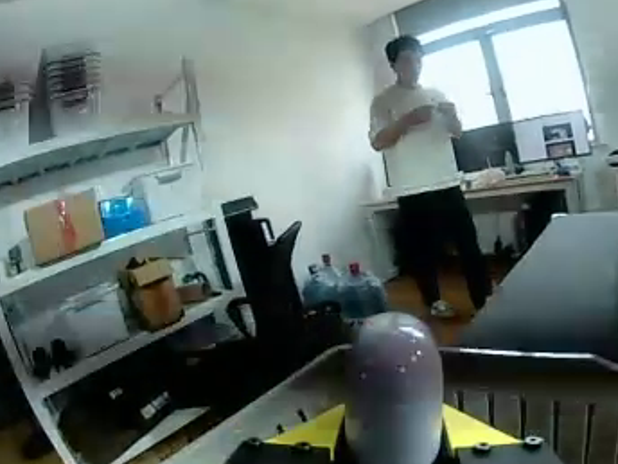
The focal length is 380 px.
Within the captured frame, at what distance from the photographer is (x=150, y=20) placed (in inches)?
83.07

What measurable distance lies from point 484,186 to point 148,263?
2077 mm

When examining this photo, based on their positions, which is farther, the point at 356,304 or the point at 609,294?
the point at 356,304

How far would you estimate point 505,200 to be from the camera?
2.815 meters

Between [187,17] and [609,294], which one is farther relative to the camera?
[187,17]

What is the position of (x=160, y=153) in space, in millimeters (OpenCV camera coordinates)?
(-900, -469, 2117)

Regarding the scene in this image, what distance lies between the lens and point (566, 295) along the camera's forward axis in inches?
15.06

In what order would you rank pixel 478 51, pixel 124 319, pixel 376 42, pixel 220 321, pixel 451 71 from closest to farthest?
1. pixel 124 319
2. pixel 220 321
3. pixel 478 51
4. pixel 451 71
5. pixel 376 42

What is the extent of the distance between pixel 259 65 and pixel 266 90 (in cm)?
21.5

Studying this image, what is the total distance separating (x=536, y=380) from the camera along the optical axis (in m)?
0.163

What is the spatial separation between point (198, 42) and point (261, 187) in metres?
1.153

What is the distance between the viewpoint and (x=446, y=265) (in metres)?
3.223

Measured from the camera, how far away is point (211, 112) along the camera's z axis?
2388mm

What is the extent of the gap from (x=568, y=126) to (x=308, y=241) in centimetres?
209.1

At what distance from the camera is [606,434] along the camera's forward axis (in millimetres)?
131

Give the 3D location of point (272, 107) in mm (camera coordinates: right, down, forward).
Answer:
(-299, -919, 2701)

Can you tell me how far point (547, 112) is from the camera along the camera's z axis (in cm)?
253.0

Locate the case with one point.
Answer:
(394, 400)
